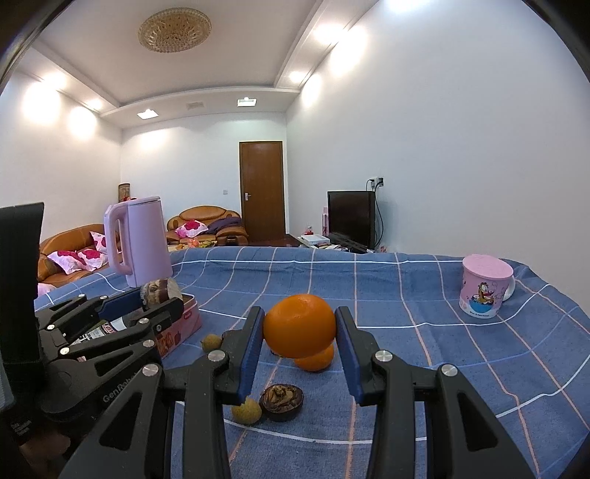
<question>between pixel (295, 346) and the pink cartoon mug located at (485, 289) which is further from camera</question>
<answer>the pink cartoon mug located at (485, 289)</answer>
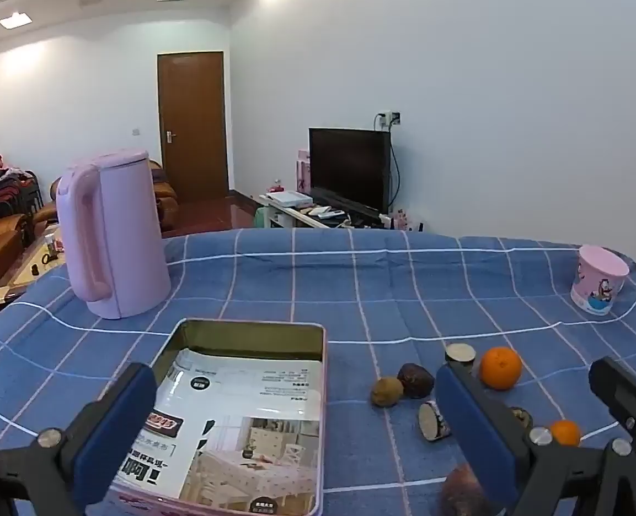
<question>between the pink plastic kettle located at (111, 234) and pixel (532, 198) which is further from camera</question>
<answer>pixel (532, 198)</answer>
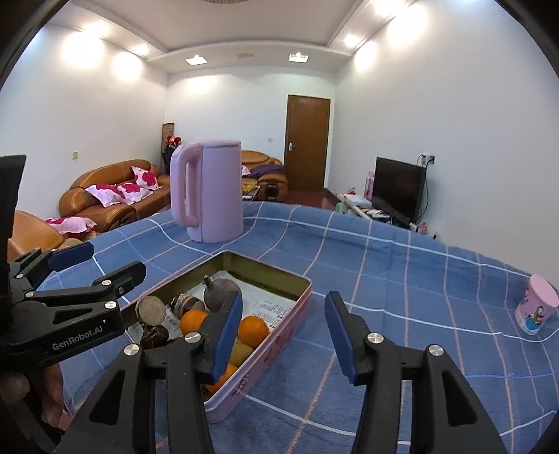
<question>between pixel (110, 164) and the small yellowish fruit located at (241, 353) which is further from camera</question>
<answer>pixel (110, 164)</answer>
